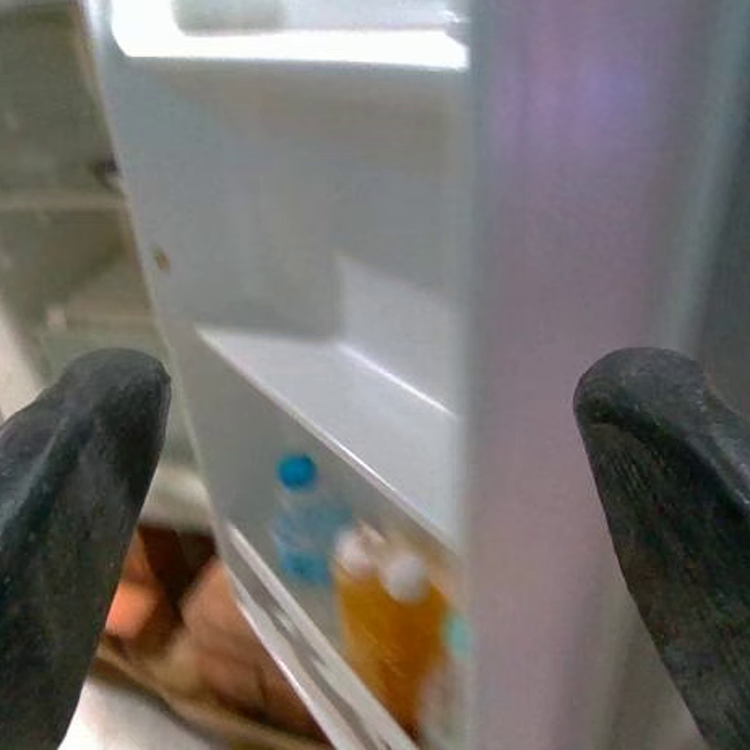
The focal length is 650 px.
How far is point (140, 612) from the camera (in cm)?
96.7
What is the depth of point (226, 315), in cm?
53.2
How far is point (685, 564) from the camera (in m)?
0.07
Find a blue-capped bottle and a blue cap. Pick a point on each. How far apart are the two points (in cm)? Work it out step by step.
Blue-capped bottle: pixel (314, 513), depth: about 54.1 cm
Blue cap: pixel (296, 473), depth: about 52.6 cm
Difference in the image plane: about 3.9 cm
Depth difference = 54.1 - 52.6 = 1.5 cm
Total distance = sqrt(difference in the image plane^2 + depth difference^2) = sqrt(3.9^2 + 1.5^2) = 4.2 cm
